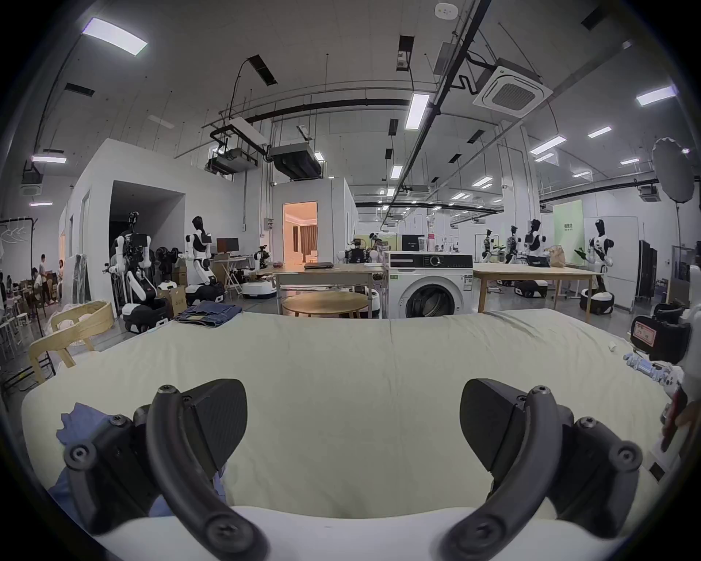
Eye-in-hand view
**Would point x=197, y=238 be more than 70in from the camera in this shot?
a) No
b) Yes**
b

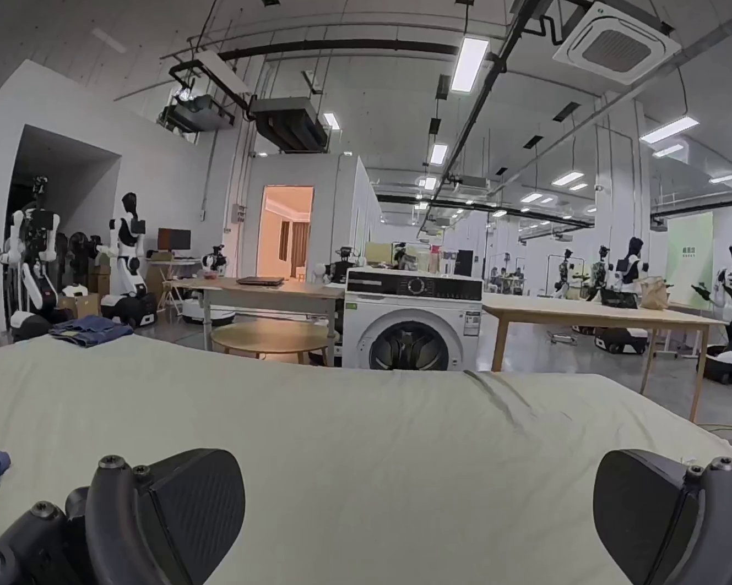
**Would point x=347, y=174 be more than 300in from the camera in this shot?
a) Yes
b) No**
b

